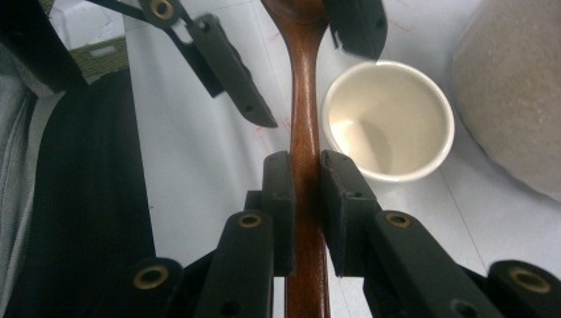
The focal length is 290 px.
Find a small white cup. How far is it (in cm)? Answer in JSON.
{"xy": [387, 111], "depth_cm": 17.7}
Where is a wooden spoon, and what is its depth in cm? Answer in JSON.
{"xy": [298, 16], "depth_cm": 9.1}
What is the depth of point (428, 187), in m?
0.196
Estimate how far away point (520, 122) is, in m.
0.149
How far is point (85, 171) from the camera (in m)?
0.265
